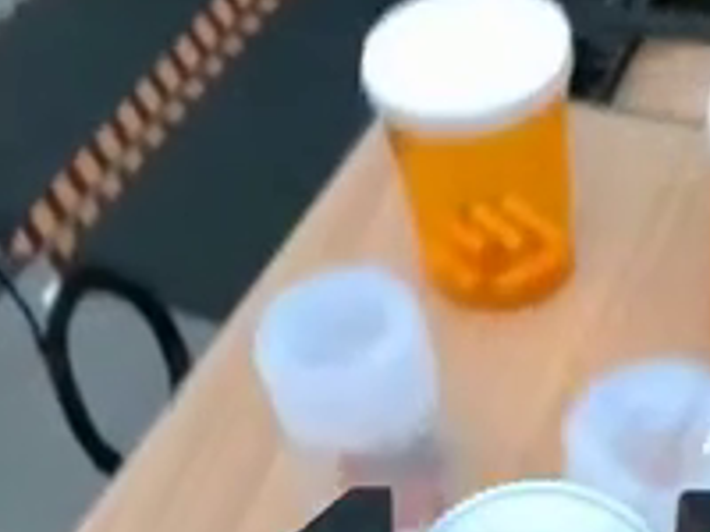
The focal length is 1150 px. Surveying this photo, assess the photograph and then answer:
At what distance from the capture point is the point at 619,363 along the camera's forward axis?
0.262 m

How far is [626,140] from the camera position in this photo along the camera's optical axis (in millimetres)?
314

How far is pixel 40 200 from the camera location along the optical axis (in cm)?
193.1

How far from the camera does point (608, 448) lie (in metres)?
0.180

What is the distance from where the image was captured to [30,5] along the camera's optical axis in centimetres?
236.4

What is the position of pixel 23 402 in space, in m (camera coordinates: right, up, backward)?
(-0.464, -0.195, -1.637)

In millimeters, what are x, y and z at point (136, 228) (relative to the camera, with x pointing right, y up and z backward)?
(-337, 55, -1832)

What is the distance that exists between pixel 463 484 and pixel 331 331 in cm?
6.1

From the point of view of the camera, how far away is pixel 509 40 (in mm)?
247

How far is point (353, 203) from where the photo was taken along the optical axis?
317 mm

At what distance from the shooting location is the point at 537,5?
0.252 meters

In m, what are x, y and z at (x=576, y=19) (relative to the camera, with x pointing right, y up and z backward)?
(0.109, 0.120, -0.566)

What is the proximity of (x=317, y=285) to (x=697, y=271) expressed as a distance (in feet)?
0.363

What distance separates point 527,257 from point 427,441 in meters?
0.074

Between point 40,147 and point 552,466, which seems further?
point 40,147

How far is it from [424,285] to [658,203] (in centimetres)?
6.4

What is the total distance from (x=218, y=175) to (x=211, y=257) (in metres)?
0.183

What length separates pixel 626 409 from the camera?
18.2cm
